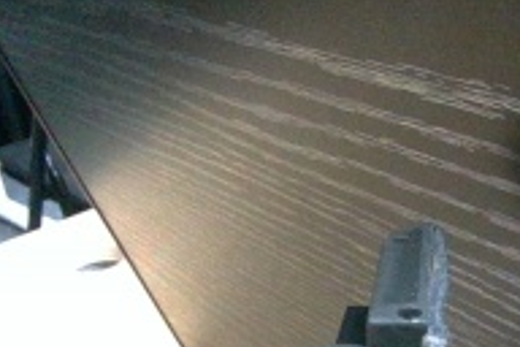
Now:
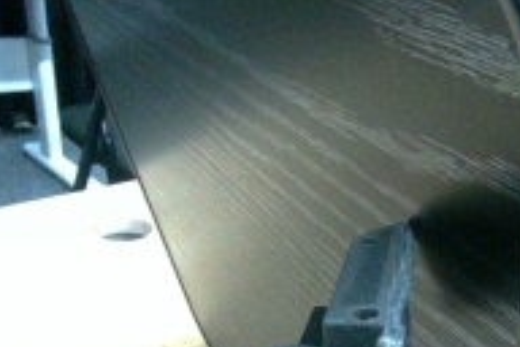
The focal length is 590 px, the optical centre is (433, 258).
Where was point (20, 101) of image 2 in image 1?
out of view
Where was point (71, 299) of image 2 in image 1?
[53, 341]
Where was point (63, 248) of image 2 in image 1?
[33, 290]
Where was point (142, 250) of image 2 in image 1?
[116, 278]
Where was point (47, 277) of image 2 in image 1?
[22, 323]
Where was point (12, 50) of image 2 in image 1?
out of view
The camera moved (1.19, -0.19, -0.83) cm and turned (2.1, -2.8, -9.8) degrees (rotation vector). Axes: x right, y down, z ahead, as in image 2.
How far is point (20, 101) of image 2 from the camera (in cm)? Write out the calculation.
In image 1: out of view, so can't triangulate
Depth ≈ 191.7 cm
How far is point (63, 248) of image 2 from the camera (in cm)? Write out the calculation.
In image 1: (33, 290)
Lens distortion: small
Corrected for the turn = (33, 290) rotated by (-2.1, 2.8, 9.8) degrees = (72, 246)
Disparity in x = 72 − 63 = 9 px, too small to triangulate
Depth ≈ 48.9 cm
